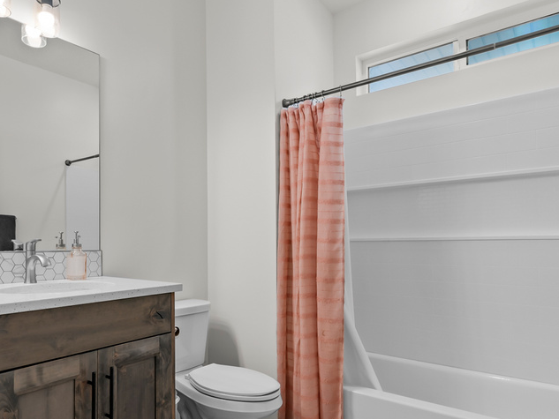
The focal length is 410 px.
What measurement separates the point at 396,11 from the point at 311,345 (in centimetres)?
226

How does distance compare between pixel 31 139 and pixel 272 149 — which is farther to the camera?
pixel 272 149

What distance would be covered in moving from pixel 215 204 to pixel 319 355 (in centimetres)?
109

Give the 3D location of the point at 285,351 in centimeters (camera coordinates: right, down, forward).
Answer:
(3, 78, 218)

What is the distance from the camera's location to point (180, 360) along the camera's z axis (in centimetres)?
193

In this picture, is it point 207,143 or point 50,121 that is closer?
point 50,121

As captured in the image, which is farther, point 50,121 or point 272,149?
point 272,149

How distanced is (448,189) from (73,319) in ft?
7.23

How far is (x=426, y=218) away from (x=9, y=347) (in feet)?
7.69

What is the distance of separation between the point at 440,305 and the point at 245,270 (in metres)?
1.19

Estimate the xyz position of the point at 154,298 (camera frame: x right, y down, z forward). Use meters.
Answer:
(-0.47, 0.33, 1.43)

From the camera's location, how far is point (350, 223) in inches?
114

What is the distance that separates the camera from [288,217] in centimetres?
228

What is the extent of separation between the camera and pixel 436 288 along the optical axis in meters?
2.59

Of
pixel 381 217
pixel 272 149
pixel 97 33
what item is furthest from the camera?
pixel 381 217

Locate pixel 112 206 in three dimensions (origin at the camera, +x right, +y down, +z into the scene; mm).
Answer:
(-845, -13, 1953)

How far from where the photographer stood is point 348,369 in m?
2.14

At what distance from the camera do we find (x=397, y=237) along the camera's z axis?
2.72 m

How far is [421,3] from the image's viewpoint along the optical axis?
114 inches

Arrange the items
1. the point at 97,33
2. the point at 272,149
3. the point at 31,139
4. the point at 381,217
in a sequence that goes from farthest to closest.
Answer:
1. the point at 381,217
2. the point at 272,149
3. the point at 97,33
4. the point at 31,139

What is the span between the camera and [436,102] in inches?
109

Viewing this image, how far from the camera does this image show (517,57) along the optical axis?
257cm

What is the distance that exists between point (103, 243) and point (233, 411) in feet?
3.25
